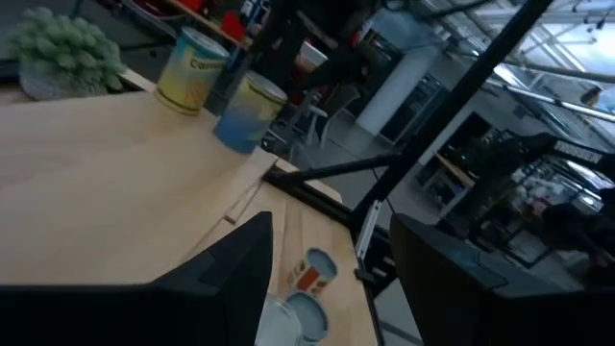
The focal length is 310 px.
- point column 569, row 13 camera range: 300.4 centimeters
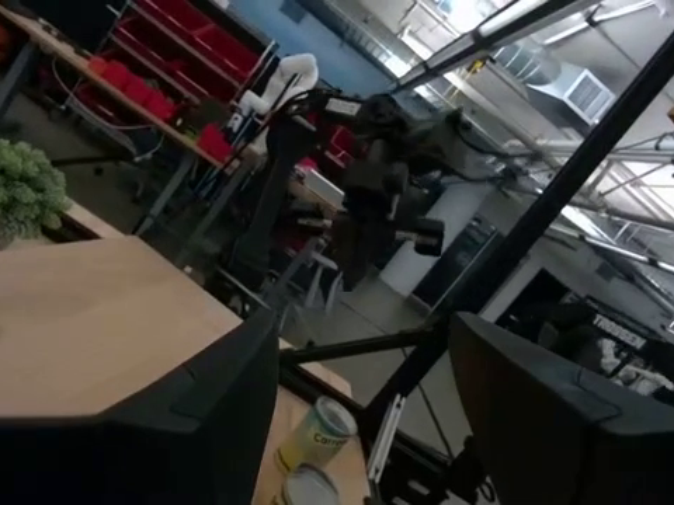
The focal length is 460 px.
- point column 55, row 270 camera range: 38.1 centimeters
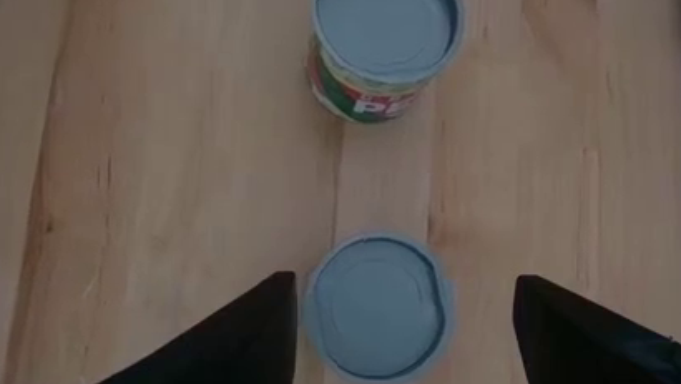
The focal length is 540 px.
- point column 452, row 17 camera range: 23.0 centimeters
